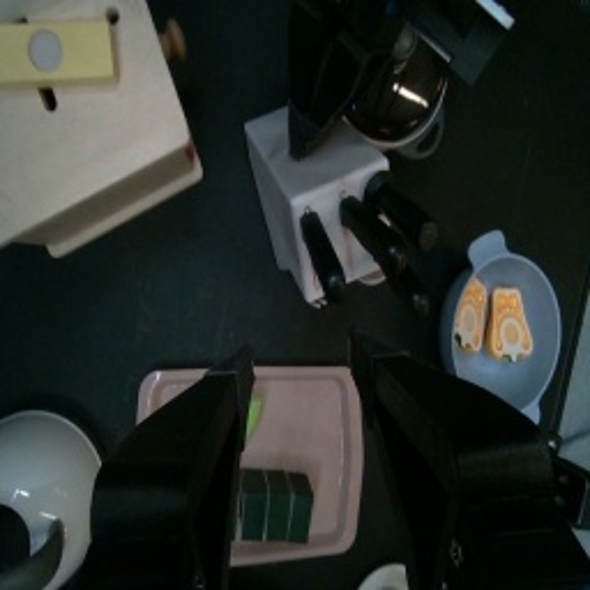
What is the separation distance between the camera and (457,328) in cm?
36.6

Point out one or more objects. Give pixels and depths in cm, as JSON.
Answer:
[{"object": "pink cutting board", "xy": [277, 439], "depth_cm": 36.8}, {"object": "white bowl", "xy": [47, 473], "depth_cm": 29.9}]

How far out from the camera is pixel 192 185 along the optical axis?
1.141ft

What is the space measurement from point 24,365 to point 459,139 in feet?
1.531

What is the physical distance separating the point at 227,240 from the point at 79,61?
16.3 centimetres

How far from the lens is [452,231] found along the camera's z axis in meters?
0.391

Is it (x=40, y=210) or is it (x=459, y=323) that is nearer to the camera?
(x=40, y=210)

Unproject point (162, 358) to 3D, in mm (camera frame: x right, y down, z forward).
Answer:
(-130, 44, 351)

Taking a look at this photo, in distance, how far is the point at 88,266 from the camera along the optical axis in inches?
13.26

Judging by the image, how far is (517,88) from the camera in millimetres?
394

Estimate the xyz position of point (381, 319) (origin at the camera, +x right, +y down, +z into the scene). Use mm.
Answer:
(90, 17, 383)

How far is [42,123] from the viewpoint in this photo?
23.1 cm

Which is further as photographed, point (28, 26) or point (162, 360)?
point (162, 360)

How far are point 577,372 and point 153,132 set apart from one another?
48.7 centimetres

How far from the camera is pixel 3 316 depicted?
328 mm

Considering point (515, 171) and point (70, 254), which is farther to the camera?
point (515, 171)

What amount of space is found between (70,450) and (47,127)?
20.7 centimetres

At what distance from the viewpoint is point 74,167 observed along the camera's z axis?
0.769ft
